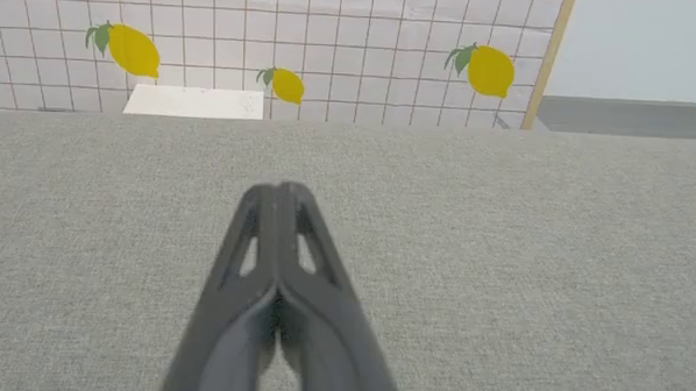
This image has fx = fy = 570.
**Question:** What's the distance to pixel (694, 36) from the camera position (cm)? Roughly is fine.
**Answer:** 122 cm.

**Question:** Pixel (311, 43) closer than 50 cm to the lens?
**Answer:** No.

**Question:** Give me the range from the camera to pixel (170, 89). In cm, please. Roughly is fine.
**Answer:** 95 cm, roughly.

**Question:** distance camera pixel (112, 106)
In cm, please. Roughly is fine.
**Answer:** Approximately 94 cm.

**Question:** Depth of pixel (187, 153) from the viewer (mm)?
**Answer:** About 406 mm from the camera.

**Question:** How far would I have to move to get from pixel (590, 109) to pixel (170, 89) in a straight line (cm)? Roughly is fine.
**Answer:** Around 88 cm, point to point.

